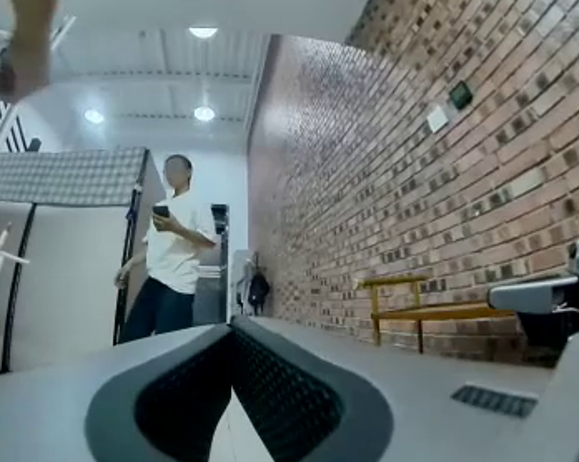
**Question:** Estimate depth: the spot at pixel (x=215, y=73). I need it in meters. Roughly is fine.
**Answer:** 5.1 m

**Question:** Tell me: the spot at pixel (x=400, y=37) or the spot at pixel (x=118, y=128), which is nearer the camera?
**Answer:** the spot at pixel (x=400, y=37)

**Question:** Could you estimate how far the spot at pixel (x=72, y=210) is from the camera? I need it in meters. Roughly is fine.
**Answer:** 1.4 m

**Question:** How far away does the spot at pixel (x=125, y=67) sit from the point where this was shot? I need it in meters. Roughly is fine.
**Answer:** 4.3 m

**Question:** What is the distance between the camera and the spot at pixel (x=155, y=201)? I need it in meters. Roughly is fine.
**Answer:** 1.9 m

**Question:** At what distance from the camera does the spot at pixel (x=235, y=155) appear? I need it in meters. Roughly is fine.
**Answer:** 6.7 m

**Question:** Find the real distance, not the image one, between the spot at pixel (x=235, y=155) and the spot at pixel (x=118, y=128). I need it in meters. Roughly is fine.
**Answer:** 3.6 m

